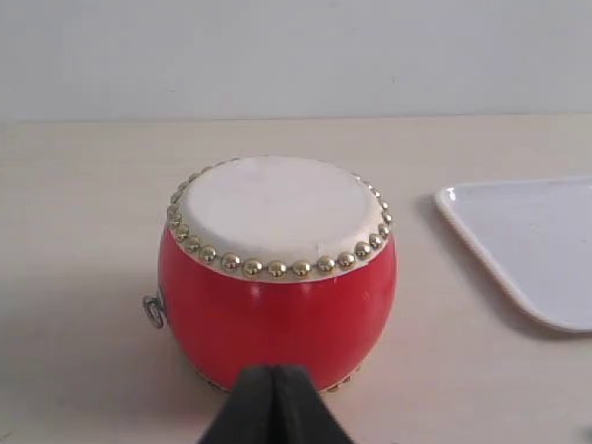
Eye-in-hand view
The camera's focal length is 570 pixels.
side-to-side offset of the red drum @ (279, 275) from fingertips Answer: Probably 0.5 centimeters to the right.
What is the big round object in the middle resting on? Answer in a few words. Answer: A light-coloured tabletop
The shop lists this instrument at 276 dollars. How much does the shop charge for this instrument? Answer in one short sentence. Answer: The shop charges 276 dollars.
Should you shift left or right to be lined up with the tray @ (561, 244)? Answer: right
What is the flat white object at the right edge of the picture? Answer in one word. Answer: Tray
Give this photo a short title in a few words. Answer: Red drum with gold studs
